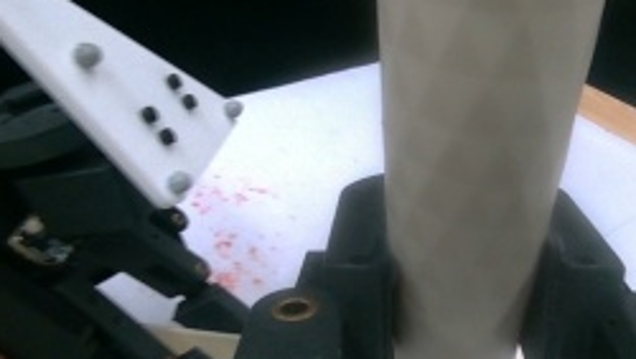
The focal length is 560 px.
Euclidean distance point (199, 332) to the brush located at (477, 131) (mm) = 198
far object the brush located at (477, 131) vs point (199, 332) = point (199, 332)
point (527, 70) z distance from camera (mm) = 58
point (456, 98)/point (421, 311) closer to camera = point (456, 98)
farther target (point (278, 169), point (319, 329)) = point (278, 169)
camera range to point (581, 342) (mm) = 73
